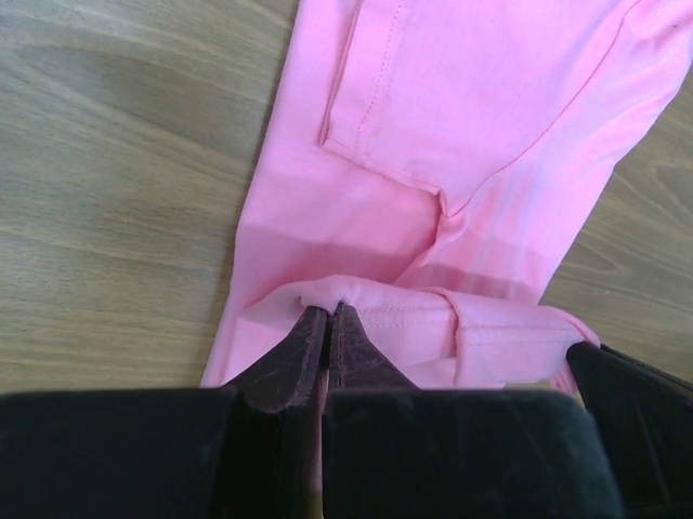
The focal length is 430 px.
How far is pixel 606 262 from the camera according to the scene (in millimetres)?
301

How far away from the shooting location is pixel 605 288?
313 mm

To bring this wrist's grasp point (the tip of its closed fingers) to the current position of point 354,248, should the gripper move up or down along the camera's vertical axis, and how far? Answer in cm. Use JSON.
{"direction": "up", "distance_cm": 2.5}

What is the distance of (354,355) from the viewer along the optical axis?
9.5 cm

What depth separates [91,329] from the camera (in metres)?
0.18

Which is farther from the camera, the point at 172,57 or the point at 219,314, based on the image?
the point at 219,314

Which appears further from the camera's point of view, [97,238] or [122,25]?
[97,238]

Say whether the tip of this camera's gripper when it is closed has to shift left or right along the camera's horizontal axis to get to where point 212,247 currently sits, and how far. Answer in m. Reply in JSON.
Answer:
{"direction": "left", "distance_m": 0.055}

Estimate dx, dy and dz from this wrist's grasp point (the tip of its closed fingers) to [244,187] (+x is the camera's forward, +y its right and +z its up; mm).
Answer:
(35, -40, 50)

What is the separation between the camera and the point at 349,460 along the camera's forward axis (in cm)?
3.1

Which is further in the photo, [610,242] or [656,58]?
[610,242]

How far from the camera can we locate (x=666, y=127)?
0.888ft

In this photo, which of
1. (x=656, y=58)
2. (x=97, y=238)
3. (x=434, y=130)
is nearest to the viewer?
(x=97, y=238)

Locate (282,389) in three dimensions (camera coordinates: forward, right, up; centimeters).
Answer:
(7.5, -1.2, -2.2)

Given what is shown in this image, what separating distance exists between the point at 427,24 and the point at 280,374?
164mm

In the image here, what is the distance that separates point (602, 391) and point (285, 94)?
0.668ft

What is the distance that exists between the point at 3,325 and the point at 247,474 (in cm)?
18.0

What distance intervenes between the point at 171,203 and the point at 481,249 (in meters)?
0.16

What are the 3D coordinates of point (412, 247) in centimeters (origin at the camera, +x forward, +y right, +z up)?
(22.4, 3.3, 1.0)

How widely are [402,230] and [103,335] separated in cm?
14.8

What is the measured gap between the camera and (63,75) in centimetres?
14.6

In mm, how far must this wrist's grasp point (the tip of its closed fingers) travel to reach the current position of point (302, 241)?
60

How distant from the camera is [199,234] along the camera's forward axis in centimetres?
18.5

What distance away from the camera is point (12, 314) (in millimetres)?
169

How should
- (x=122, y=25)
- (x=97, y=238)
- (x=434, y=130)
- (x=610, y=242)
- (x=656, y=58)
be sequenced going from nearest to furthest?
(x=122, y=25)
(x=97, y=238)
(x=434, y=130)
(x=656, y=58)
(x=610, y=242)

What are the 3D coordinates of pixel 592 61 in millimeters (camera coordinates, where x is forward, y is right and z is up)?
(211, 123, 103)

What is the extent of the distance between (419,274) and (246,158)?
10.6 cm
